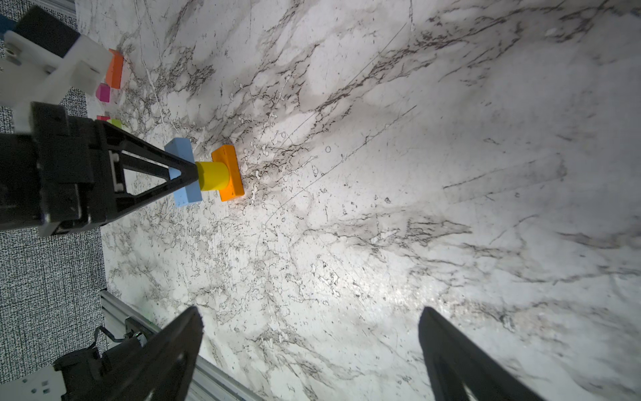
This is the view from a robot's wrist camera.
Operator: In the unaltered camera image, is the light blue block at (188, 195) to the left or right of the gripper?
Robot: Left
Operator: Is the horizontal gap from the yellow cylinder at (212, 170) to the right edge bigger than half the image width?
Robot: Yes
